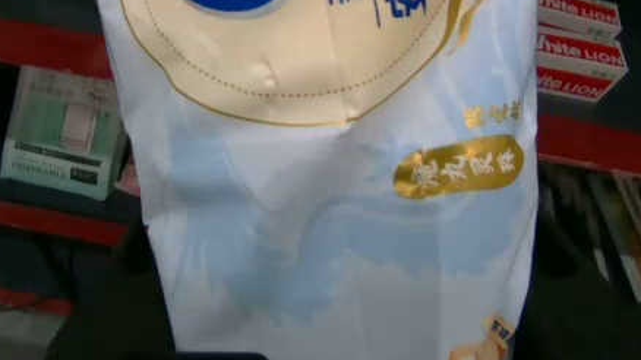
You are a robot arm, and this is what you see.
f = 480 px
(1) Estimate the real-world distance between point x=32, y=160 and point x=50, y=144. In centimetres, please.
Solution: 3.9 cm or so.
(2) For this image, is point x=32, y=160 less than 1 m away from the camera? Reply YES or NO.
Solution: YES
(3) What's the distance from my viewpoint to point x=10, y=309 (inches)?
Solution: Depth: 42.1 in.
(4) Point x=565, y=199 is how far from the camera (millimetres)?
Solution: Its depth is about 827 mm.
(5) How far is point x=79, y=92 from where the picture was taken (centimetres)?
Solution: I'd say 72.4 cm.
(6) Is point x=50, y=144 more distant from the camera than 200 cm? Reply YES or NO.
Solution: NO
